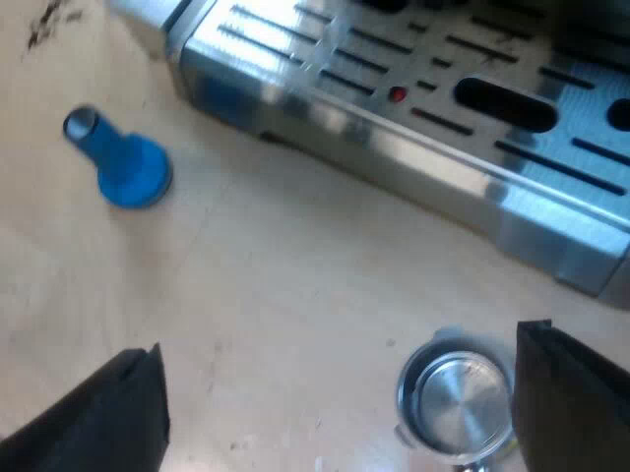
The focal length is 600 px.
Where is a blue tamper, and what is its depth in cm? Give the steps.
Pixel: (123, 167)
Edges: (63, 133), (165, 191)
Apparent size = √((165 − 63)² + (191 − 133)²) = 117 px
True size ≈ 7.4 cm
Depth = focal length × true size / apparent size = 600 × 7.4 / 117 = 37.9 cm
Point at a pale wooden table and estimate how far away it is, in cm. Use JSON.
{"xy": [276, 285], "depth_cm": 37.3}
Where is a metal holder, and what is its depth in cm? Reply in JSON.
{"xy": [456, 398], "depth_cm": 31.2}
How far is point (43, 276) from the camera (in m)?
0.413
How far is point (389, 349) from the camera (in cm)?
34.4
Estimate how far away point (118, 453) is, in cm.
8.9
